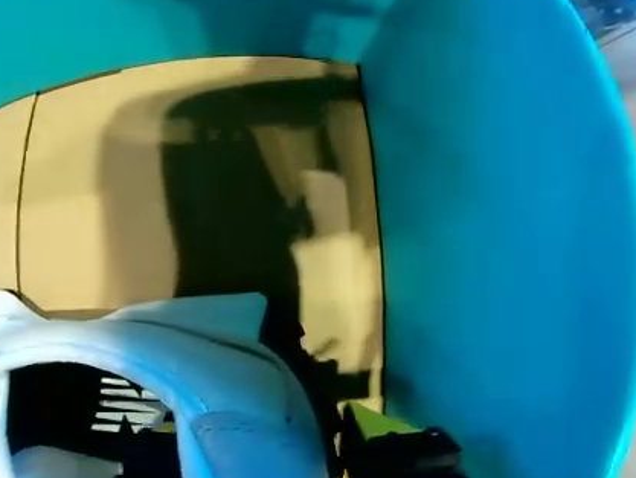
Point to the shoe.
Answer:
(37,397)

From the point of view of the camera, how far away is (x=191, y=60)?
16.3 centimetres

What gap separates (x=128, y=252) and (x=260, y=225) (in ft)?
0.227

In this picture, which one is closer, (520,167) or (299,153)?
(520,167)

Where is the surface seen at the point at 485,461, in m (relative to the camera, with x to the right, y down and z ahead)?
(0.058, 0.070, 0.077)

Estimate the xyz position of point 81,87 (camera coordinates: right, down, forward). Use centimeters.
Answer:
(-14.4, -10.3, 14.7)

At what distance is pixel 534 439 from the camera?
0.061 metres

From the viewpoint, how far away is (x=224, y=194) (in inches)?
6.21

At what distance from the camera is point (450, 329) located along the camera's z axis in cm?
10.9

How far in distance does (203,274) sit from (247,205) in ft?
0.133

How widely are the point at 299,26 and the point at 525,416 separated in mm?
194

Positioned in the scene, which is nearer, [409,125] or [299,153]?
[409,125]

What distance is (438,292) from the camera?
0.388 feet

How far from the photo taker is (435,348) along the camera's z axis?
0.387 ft

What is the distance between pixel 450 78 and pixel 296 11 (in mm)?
88

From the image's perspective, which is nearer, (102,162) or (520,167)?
(520,167)

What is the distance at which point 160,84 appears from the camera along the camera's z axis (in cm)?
15.8

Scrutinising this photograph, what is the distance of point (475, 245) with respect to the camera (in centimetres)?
9.7
